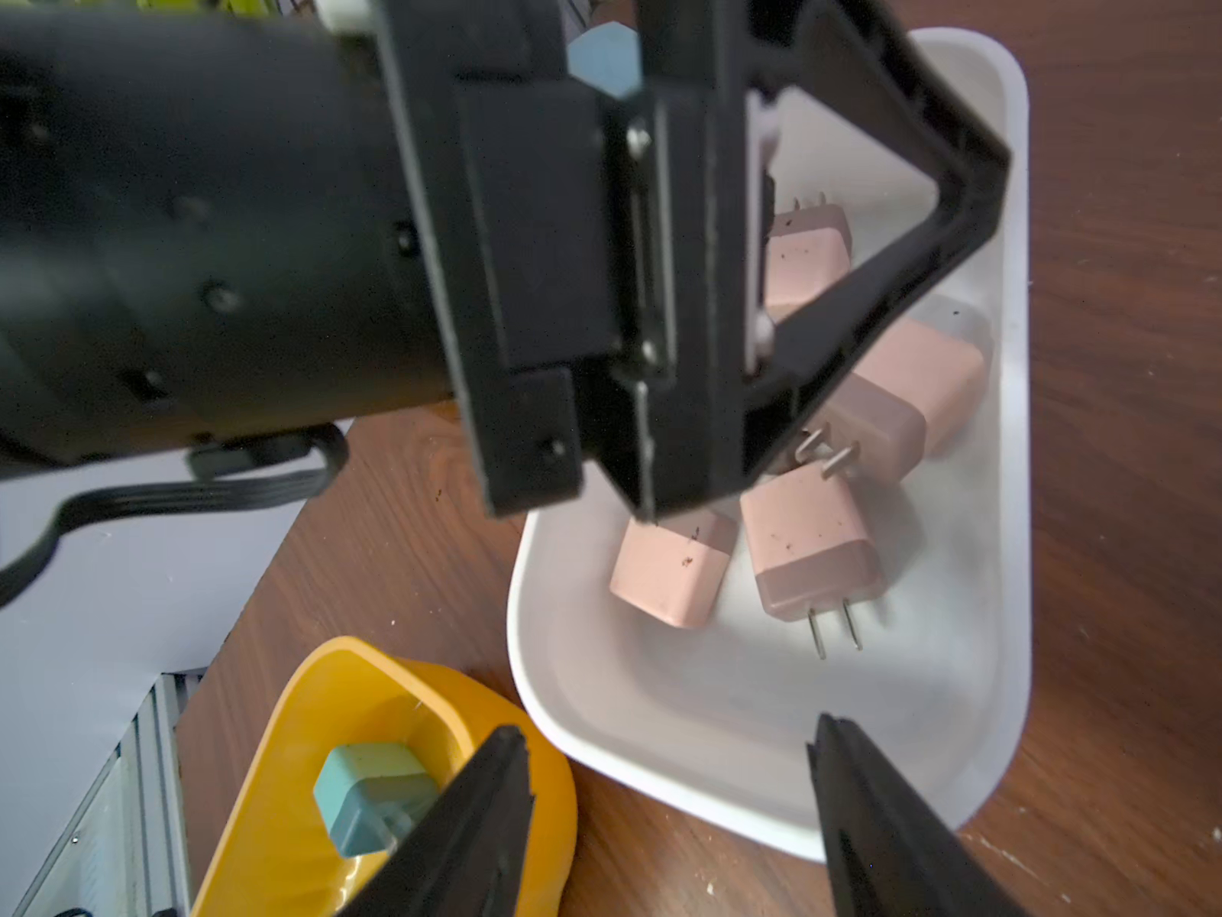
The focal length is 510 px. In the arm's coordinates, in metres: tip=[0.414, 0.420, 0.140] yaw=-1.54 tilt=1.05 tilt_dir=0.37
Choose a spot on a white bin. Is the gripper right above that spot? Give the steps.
White bin: at (771, 826)
Where the gripper would land: (824, 758)
Offset right in the image ≈ 0.002 m
Offset up in the image ≈ -0.014 m
Image right, in the arm's axes = (cos(yaw), sin(yaw)) = (cos(-1.54), sin(-1.54)) = (0.031, -1.000)
Image up, in the arm's axes = (-sin(yaw), cos(yaw)) = (1.000, 0.031)
Move = offset right · image right + offset up · image up = 0.002 · (0.031, -1.000) + (-0.014) · (1.000, 0.031) = (-0.014, -0.002) m
New position = tip + move = (0.414, 0.420) + (-0.014, -0.002) = (0.400, 0.418) m
Distance to move = √((-0.014)² + (-0.002)²) = 0.014 m
Lined up (within 0.02 m)? 0.014 < 0.02, so yes
